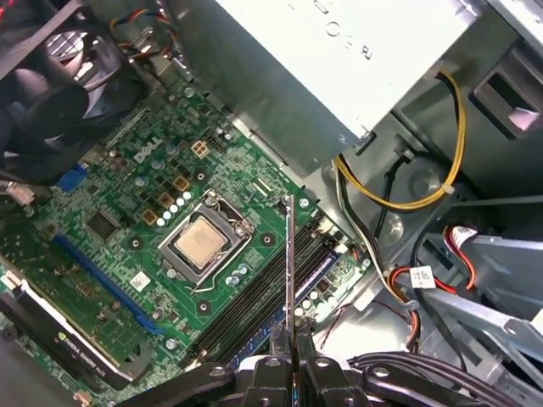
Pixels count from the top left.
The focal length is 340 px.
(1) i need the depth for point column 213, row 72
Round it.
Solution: 23 cm
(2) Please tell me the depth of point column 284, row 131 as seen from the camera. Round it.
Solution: 21 cm
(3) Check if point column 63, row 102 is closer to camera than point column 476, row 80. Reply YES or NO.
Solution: YES
